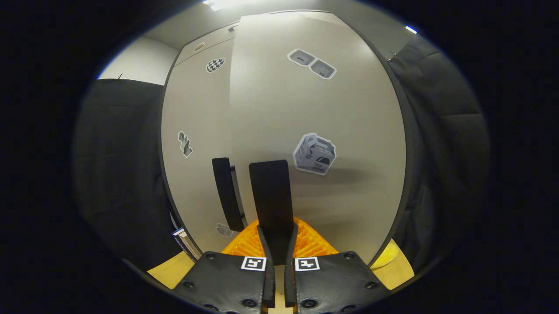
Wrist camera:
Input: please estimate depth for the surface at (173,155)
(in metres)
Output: 0.247 metres.
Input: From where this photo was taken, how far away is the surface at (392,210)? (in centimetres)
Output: 13.5 centimetres.
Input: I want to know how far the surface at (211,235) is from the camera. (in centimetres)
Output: 25.9 centimetres.
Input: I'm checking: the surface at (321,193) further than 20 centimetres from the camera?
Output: No.
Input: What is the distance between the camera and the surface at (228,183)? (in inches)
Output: 7.0 inches.
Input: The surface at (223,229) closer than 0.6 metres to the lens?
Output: Yes.
